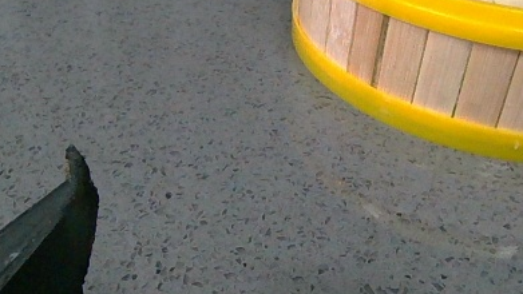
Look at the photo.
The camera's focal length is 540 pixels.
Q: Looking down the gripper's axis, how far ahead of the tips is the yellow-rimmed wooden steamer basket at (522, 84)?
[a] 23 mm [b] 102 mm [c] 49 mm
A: b
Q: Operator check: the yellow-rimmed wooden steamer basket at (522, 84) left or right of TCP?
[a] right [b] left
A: a
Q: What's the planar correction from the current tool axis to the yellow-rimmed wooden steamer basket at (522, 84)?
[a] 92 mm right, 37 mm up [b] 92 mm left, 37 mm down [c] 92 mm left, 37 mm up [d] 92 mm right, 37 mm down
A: d
